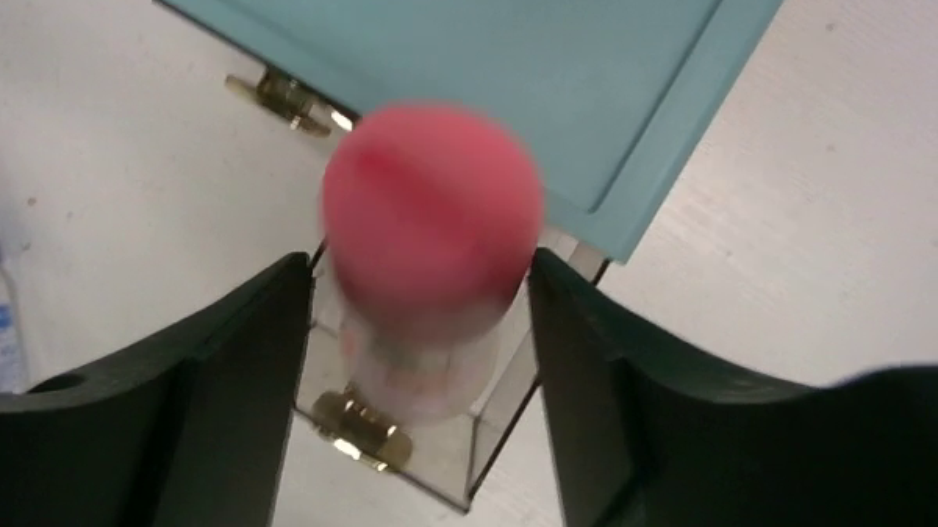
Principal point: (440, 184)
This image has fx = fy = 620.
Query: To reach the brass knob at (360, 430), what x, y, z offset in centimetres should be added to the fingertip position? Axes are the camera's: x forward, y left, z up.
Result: [4.9, 2.1, -6.0]
